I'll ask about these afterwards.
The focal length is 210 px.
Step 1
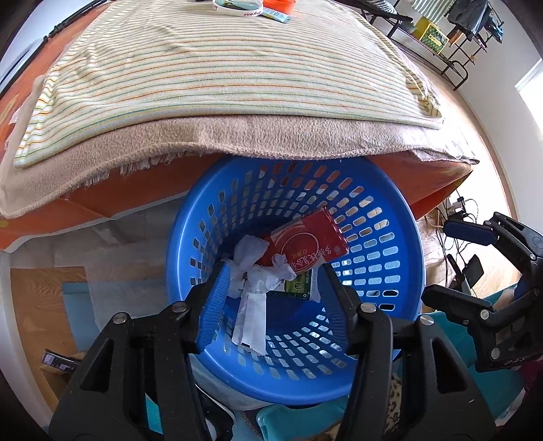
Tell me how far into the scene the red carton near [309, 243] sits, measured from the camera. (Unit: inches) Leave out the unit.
12.0

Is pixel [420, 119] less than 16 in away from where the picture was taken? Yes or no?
yes

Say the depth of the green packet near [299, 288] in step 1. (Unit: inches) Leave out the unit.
14.0

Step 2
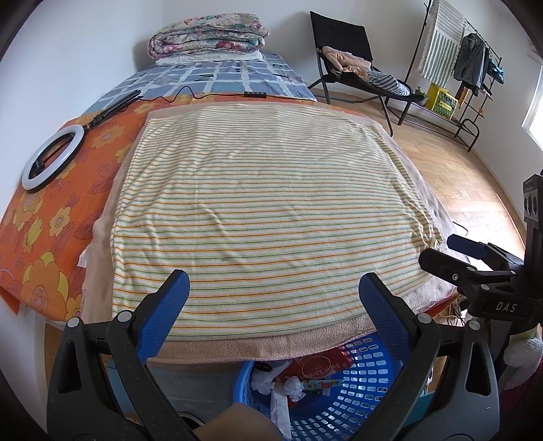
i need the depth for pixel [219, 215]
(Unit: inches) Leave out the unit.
10.6

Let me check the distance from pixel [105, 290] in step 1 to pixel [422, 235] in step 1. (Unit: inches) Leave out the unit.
34.0

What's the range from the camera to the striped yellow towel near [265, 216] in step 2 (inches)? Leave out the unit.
11.0

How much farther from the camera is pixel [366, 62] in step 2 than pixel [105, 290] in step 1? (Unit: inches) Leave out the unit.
31.1

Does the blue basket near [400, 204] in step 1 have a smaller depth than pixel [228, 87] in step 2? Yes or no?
yes

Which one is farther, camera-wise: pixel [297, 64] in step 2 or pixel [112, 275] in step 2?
pixel [297, 64] in step 2

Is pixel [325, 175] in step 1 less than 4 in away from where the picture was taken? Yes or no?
no

